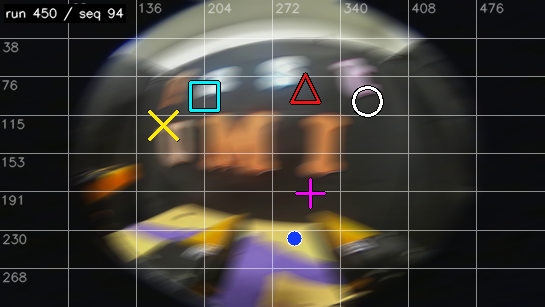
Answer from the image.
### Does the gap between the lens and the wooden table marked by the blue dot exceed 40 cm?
Yes

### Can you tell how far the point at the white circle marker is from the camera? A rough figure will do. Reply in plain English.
The range from the camera to the point at the white circle marker is 50 cm.

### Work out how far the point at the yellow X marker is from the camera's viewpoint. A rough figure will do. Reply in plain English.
The point at the yellow X marker sits 71 cm from the camera.

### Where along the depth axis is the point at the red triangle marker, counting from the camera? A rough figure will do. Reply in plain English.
The camera is separated from the point at the red triangle marker by 54 cm.

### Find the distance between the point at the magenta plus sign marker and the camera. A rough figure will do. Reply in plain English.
The point at the magenta plus sign marker is at a depth of 65 cm.

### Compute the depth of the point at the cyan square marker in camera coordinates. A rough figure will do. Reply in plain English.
The point at the cyan square marker lies at roughly 64 cm from the camera.

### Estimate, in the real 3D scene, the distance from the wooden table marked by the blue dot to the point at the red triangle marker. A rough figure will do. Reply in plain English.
Measured in 3D, the distance from the wooden table marked by the blue dot to the point at the red triangle marker is 82 cm.

